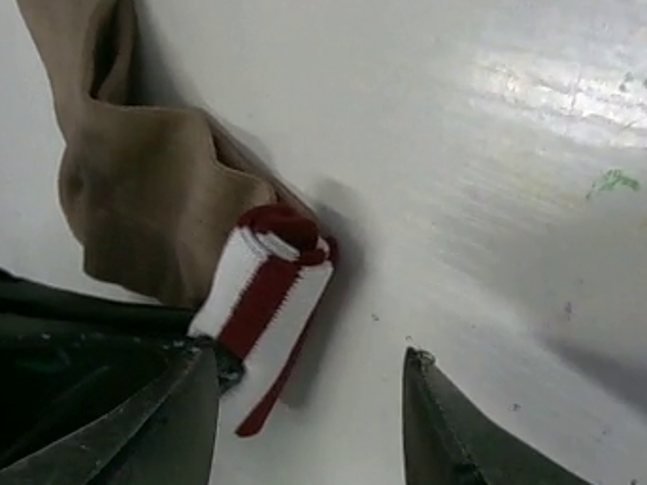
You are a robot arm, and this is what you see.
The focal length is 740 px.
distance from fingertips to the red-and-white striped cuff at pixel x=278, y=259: 5 centimetres
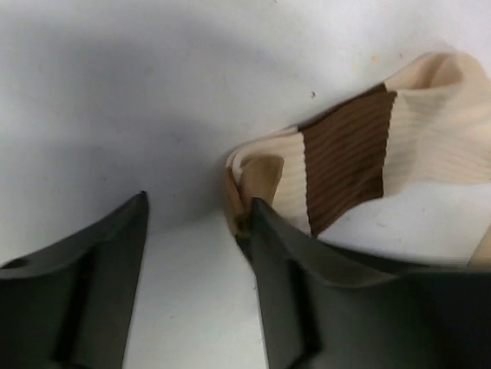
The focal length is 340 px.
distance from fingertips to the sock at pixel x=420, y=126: 15 centimetres
